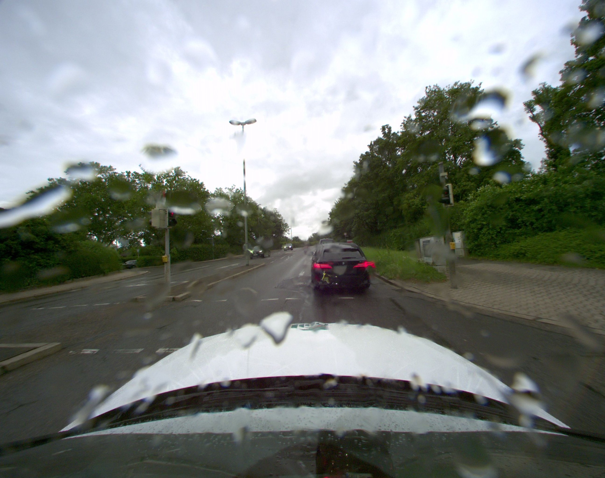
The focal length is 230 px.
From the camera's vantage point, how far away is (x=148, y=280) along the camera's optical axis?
1211 cm

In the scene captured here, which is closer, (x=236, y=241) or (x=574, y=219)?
(x=574, y=219)

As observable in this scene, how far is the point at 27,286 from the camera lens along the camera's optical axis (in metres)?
10.9

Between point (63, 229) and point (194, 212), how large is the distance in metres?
18.0

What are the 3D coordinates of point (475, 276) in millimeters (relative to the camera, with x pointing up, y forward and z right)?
(-1251, 7441, 5534)

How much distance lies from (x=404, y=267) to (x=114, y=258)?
21001 mm

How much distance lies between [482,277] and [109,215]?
1936 inches

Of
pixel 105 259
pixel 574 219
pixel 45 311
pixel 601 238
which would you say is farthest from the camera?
pixel 105 259

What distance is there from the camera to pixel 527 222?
33.4 feet

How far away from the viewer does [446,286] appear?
21.6ft

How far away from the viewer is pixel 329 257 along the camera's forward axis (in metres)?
6.30

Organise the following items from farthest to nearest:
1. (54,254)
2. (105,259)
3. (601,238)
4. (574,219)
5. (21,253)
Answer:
(105,259), (54,254), (21,253), (574,219), (601,238)

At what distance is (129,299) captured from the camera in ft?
22.9

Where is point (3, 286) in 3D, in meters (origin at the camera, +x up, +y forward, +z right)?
(-2.14, 10.13, -13.58)

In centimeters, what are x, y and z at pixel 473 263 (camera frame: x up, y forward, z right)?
(-114, 1027, 758)

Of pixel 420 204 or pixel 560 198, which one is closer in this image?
pixel 560 198

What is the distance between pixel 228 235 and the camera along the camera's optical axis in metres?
41.1

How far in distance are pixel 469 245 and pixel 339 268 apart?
10.00 meters

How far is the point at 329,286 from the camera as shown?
613 cm

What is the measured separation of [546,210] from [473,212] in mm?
2721

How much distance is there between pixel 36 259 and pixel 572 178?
25881 mm

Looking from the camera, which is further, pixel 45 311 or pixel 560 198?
pixel 560 198

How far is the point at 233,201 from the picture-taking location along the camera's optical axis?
45.1m
